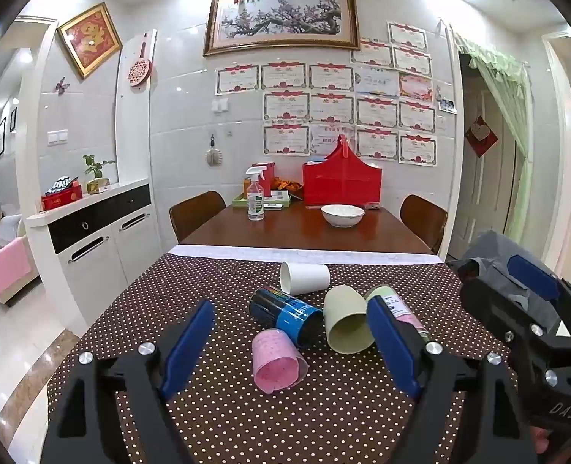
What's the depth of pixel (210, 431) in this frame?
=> 190 millimetres.
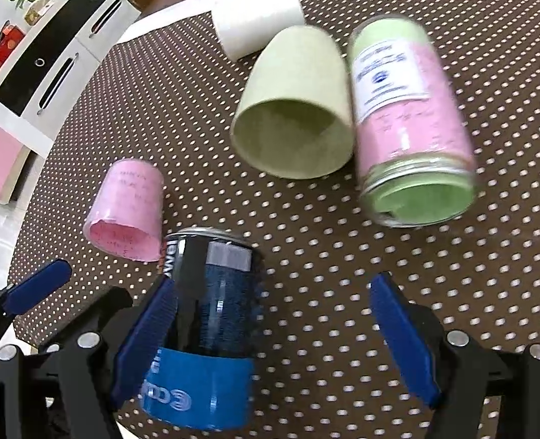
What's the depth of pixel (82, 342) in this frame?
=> 71 millimetres.
